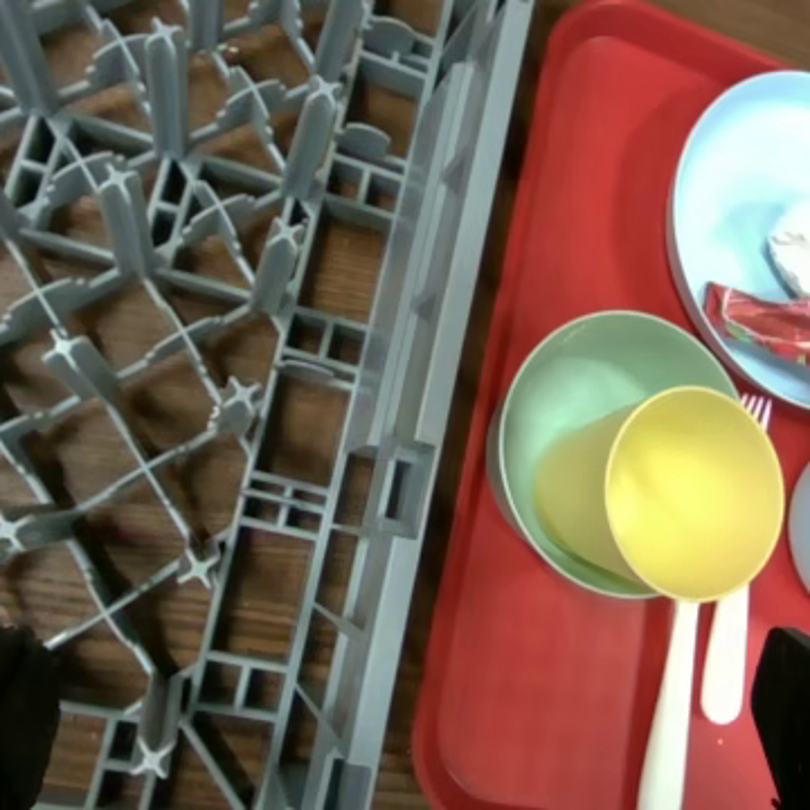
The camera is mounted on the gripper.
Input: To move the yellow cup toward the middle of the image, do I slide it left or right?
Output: Left.
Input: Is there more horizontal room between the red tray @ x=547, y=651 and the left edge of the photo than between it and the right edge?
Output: Yes.
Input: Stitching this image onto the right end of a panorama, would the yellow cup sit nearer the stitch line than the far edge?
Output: No.
